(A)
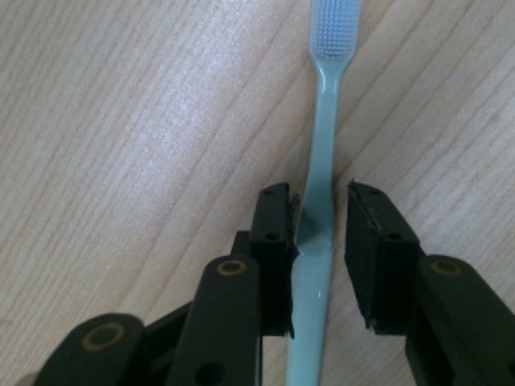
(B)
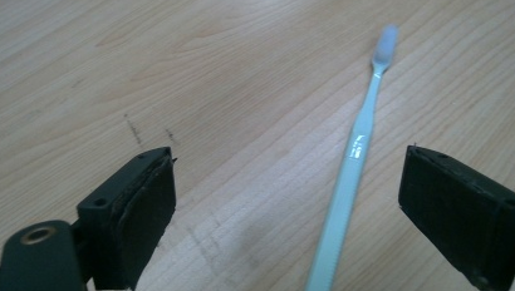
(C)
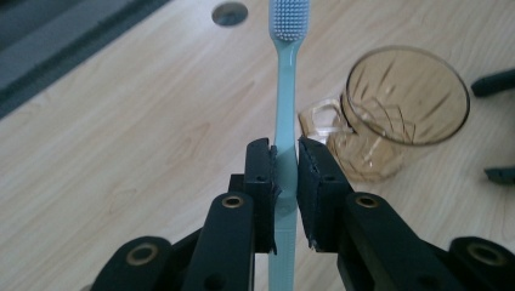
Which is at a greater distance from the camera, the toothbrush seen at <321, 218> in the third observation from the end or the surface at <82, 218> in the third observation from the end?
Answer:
surface at <82, 218> in the third observation from the end
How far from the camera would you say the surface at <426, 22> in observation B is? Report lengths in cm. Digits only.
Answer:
20.3
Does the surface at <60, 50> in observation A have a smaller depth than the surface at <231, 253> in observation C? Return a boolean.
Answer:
False
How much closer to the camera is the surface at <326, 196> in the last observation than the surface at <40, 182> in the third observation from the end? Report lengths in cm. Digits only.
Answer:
4.1
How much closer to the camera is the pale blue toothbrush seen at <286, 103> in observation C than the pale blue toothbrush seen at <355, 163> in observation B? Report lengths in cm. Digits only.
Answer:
6.2
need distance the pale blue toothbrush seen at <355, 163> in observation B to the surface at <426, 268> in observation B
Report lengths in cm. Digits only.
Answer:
6.6
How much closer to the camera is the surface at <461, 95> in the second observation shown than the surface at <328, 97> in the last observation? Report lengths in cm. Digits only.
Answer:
11.5
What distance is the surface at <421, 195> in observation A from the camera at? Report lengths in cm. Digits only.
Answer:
10.7
